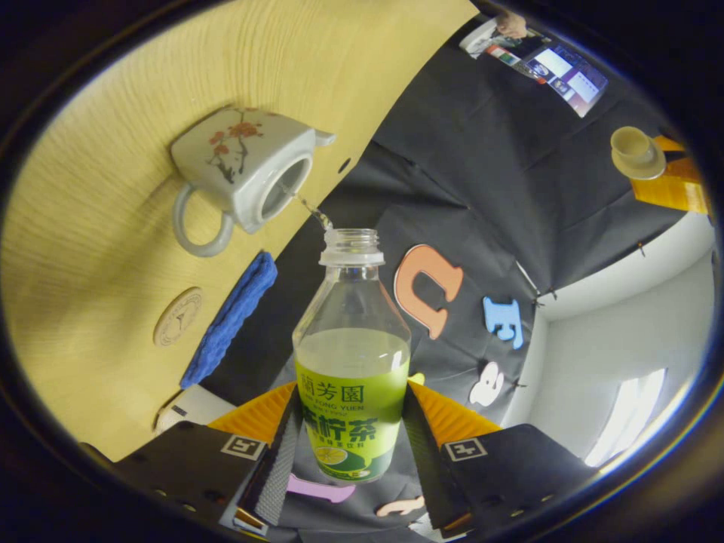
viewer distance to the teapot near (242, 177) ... 8 cm
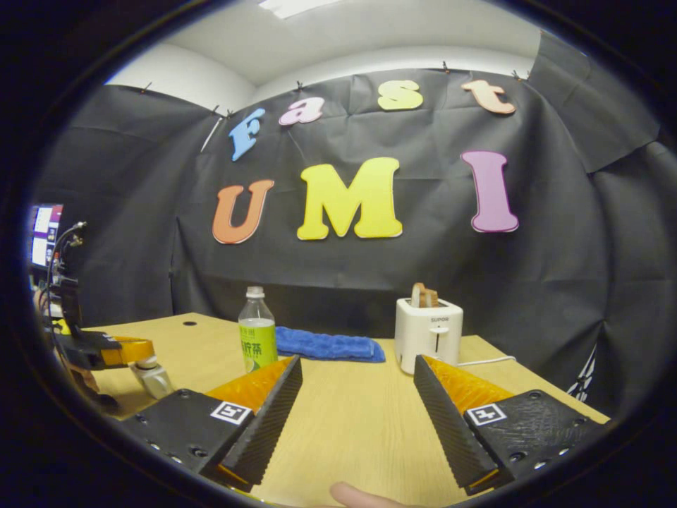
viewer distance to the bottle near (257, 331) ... 32 cm
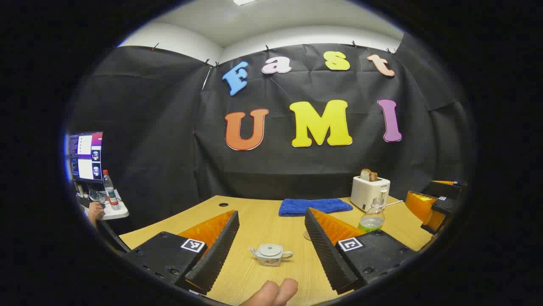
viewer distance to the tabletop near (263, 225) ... 44 cm
